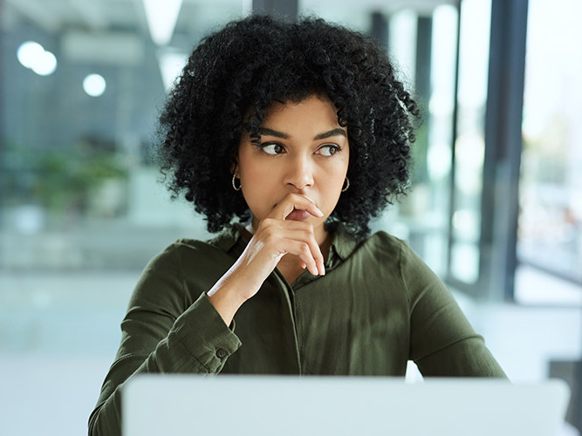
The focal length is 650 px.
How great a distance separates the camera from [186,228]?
10.7 feet

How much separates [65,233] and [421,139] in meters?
1.82

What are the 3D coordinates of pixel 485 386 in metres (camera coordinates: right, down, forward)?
(0.20, 0.18, 0.68)

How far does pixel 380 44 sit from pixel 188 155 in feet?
1.54

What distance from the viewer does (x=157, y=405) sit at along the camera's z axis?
0.65 meters

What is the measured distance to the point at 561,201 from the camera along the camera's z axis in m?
3.39

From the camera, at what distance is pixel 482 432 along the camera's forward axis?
0.68 metres

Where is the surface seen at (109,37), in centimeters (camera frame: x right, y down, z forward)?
(-88, -88, 319)

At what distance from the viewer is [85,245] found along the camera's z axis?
3.27 meters

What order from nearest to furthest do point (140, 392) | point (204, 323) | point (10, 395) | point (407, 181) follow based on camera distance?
point (140, 392)
point (204, 323)
point (407, 181)
point (10, 395)

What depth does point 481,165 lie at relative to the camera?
3.27m

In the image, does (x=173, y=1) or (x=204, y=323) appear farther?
(x=173, y=1)

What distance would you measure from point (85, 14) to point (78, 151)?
0.66m

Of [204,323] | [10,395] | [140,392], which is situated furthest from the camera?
[10,395]

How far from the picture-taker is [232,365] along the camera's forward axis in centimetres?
122

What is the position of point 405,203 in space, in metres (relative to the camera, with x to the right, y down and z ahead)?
(0.57, -0.07, 3.24)

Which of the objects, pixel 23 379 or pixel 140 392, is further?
pixel 23 379

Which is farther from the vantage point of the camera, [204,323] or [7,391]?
[7,391]

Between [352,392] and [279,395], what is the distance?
75 mm

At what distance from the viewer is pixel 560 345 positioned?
11.2 ft

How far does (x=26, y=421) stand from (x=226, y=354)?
2.38 metres

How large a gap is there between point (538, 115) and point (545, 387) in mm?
2881

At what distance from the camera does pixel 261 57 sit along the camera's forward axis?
120 cm
